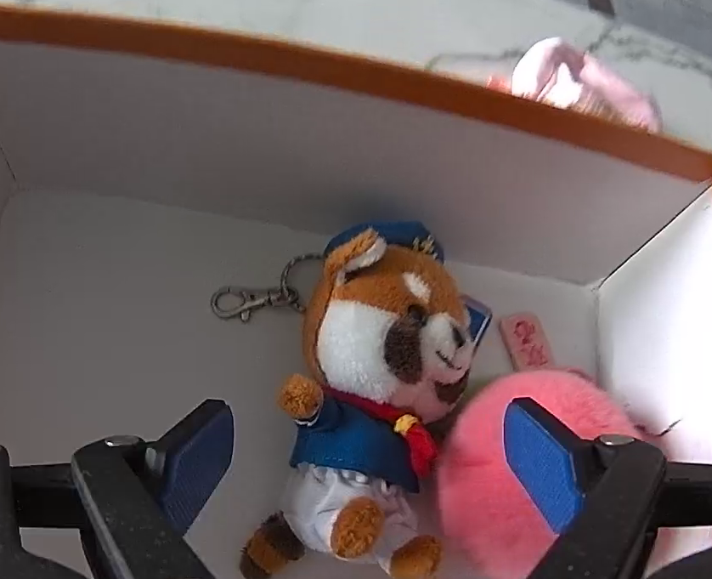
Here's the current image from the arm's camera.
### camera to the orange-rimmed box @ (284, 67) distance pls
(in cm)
About 19.2 centimetres from the camera.

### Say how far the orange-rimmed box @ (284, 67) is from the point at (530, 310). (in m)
roughly 0.167 metres

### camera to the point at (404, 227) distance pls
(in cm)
Maybe 24.5 centimetres.

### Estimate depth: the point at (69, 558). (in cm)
Roughly 20.3 centimetres from the viewpoint.

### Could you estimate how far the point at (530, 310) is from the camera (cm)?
29.3 centimetres.

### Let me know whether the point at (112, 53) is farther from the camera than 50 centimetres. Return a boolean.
False

